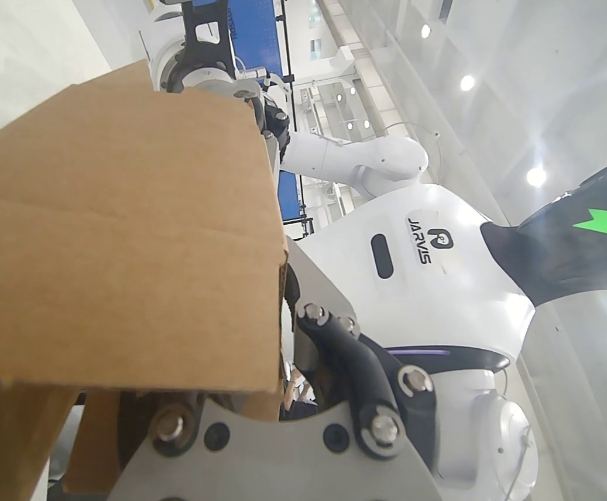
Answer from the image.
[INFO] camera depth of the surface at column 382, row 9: 5.611 m
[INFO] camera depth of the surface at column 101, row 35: 1.454 m
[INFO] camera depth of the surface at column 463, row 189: 4.969 m
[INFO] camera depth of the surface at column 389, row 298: 0.389 m
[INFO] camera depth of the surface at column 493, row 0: 3.914 m
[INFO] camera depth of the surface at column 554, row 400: 3.922 m
